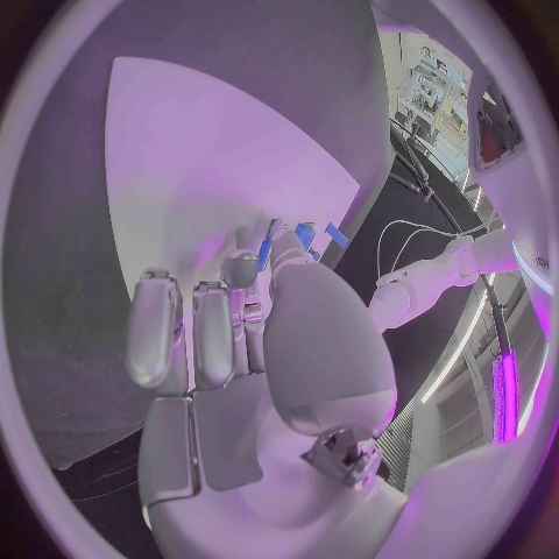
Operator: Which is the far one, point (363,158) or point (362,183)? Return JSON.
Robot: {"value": "point (362,183)"}
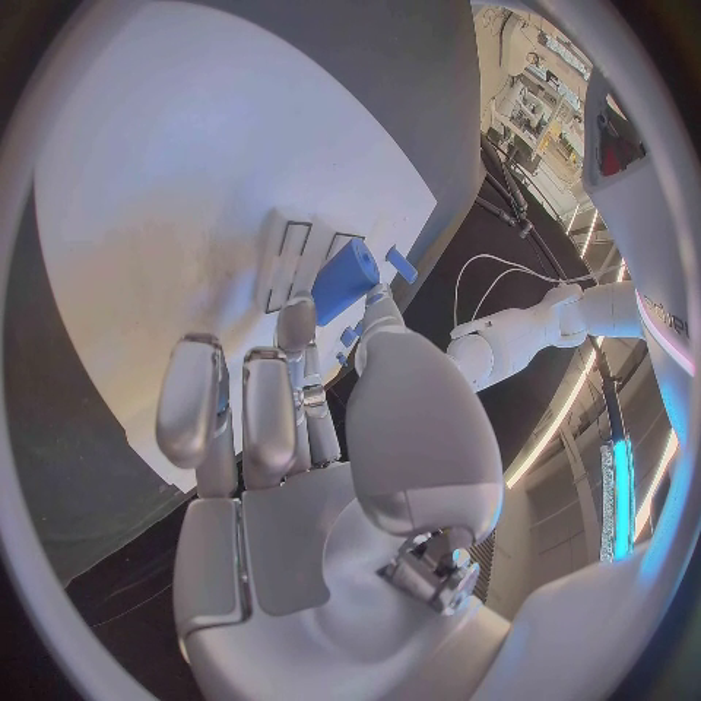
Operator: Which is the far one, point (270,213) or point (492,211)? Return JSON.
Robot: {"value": "point (492,211)"}
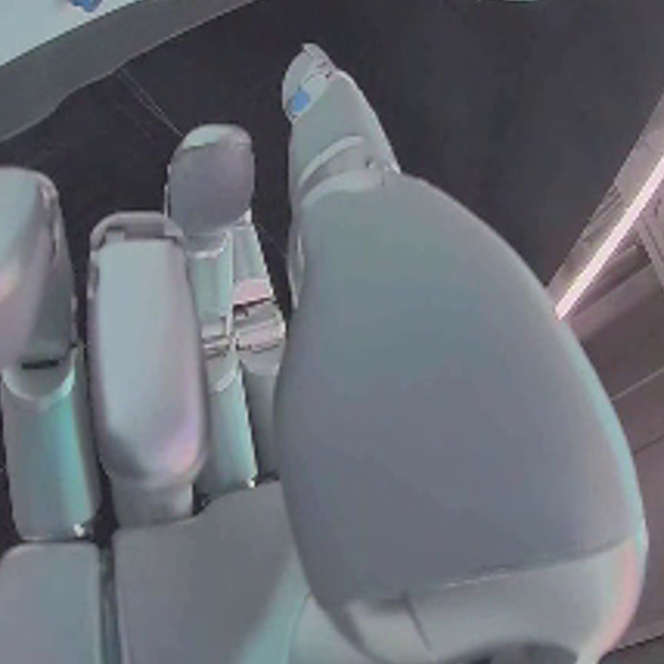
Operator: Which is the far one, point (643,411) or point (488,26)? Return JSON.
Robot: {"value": "point (643,411)"}
